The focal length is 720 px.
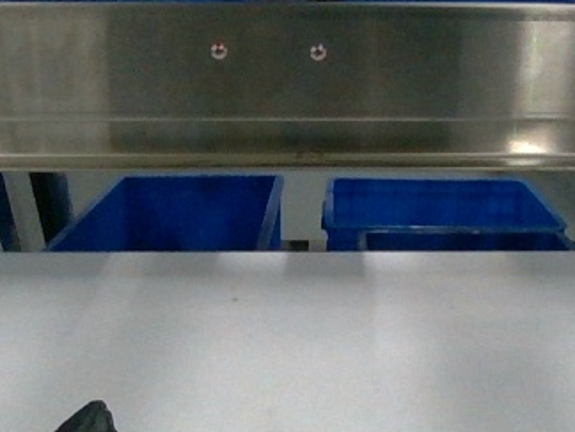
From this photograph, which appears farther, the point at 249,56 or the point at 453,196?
the point at 453,196

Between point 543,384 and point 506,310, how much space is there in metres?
0.074

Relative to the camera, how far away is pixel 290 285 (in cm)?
49.1

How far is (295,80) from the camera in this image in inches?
17.06

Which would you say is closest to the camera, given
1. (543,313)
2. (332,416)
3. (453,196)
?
(332,416)

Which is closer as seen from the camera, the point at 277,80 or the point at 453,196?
the point at 277,80

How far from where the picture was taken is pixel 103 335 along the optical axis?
0.449 meters

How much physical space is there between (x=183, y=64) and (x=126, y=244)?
1021 millimetres

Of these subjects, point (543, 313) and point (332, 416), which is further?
point (543, 313)

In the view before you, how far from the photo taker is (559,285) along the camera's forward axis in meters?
0.481

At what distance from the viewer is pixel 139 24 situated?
0.423 metres

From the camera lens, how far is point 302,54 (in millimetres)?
426

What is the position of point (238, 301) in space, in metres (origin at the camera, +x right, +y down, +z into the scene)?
(-0.031, 0.056, 0.475)

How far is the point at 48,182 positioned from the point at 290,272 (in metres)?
0.859

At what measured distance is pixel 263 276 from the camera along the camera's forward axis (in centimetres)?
50.2

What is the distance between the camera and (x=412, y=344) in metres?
0.427

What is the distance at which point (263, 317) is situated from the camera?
45.9 centimetres

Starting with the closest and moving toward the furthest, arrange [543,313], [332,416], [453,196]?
[332,416] → [543,313] → [453,196]

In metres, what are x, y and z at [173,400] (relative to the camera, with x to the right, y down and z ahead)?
(-0.061, 0.100, 0.392)

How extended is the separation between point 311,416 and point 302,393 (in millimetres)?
18

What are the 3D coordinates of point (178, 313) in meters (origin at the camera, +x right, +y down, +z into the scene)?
(-0.068, 0.063, 0.465)

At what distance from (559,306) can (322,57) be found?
221 mm

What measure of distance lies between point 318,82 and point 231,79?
0.051m
